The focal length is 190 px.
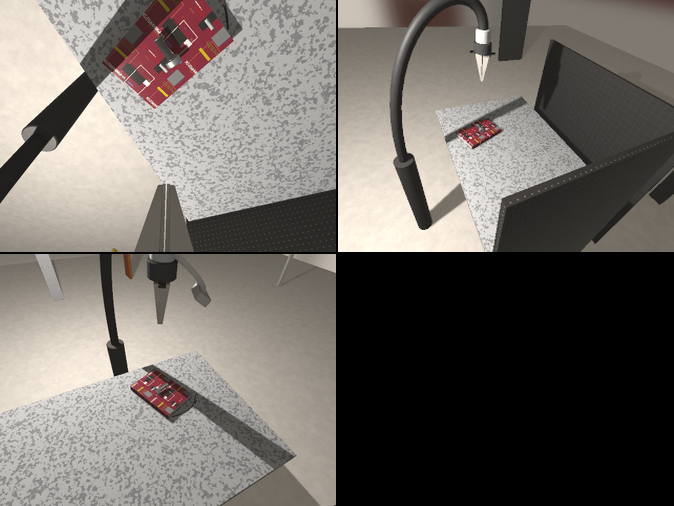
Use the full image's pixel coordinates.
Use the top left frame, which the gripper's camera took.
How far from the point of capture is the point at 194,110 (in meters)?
0.478

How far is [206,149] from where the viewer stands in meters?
0.553

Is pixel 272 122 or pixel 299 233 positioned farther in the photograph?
pixel 299 233

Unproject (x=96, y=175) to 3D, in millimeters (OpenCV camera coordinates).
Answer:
(-578, 400, 1579)

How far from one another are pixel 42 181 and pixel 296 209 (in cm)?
178.2

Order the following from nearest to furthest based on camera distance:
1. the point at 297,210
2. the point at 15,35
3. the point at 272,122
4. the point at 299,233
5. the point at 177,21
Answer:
1. the point at 177,21
2. the point at 272,122
3. the point at 299,233
4. the point at 297,210
5. the point at 15,35

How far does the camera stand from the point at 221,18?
0.363 metres

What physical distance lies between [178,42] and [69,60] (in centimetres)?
89.8

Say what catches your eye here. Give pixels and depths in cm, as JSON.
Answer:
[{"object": "book", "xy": [181, 37], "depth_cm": 36.1}, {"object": "bolt", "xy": [167, 53], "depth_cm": 35.7}]

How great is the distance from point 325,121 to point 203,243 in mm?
549

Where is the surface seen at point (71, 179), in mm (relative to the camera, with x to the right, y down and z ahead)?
(-795, 437, 1610)

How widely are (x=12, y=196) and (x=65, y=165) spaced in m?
0.711

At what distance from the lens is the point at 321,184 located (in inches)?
24.82

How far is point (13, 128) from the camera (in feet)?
4.333

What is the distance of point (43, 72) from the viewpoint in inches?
42.90

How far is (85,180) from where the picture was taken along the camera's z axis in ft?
5.310

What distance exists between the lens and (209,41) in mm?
364

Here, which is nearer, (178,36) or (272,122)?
(178,36)
